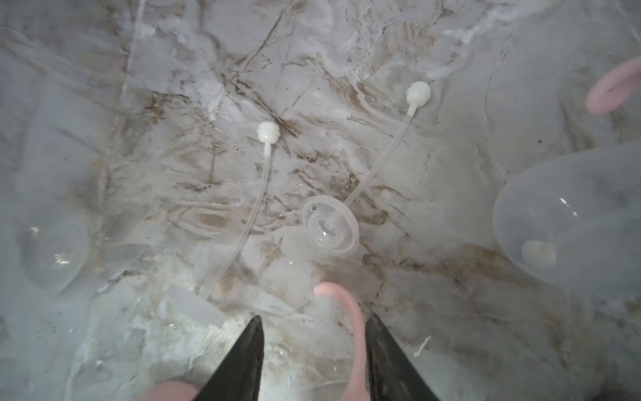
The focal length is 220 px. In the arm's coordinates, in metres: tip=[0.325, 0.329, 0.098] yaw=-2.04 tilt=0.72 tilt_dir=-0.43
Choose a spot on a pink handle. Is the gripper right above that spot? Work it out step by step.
Pink handle: at (350, 302)
Where the gripper would land: (321, 298)
Gap right in the picture ≈ 0.021 m
Gap up in the picture ≈ -0.002 m
Picture right, in the arm's axes = (cos(yaw), sin(yaw)) = (cos(-2.04), sin(-2.04)) = (-0.452, -0.892)
Picture up, in the arm's axes = (-sin(yaw), cos(yaw)) = (0.892, -0.452)
Move = gap right * picture right + gap up * picture up = 0.021 * (-0.452, -0.892) + (-0.002) * (0.892, -0.452) = (-0.011, -0.018) m
Target = tip + move = (0.325, 0.329) + (-0.011, -0.018) = (0.314, 0.311) m
Length of the move = sqrt((-0.011)^2 + (-0.018)^2) = 0.021 m
Lined up (within 0.02 m)? 0.021 >= 0.02, so no
